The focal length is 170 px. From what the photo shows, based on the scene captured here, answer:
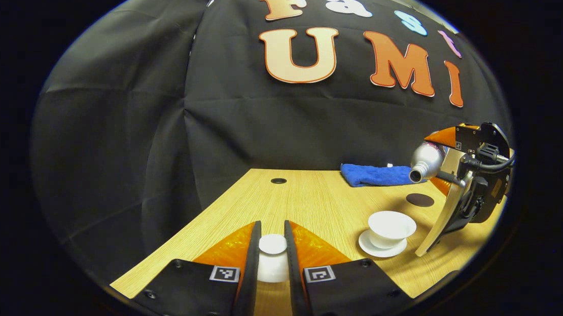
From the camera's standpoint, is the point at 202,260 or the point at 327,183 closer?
the point at 202,260

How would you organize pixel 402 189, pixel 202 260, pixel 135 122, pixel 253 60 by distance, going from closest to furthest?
pixel 202 260
pixel 135 122
pixel 402 189
pixel 253 60

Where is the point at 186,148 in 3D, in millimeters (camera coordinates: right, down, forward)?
(-384, -46, 577)

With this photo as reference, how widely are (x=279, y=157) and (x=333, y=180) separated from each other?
24.2 centimetres

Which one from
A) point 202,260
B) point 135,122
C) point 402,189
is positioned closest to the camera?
point 202,260

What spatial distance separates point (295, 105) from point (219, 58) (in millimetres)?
406

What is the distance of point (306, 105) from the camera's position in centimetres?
58.6

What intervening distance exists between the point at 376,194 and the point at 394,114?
39.3cm

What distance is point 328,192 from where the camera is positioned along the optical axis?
475mm

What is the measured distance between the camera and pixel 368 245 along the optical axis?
20.0 centimetres

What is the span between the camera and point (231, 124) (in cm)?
61.1

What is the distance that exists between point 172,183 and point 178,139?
19.4cm

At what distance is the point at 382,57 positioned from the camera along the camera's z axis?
17.42 inches

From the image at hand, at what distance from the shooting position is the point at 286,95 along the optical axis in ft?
1.91

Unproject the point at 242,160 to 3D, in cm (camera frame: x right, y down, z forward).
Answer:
(-16.7, 1.1, 67.6)

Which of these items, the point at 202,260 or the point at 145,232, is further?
the point at 145,232

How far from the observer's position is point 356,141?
0.60 m

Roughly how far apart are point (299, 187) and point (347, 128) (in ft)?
1.05

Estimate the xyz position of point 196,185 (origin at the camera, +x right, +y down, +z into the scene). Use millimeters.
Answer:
(-381, 141, 651)

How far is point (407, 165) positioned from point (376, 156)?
19.2 cm

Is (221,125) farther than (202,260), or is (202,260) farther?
(221,125)

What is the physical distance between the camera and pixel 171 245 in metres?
0.19

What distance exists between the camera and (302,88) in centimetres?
56.7
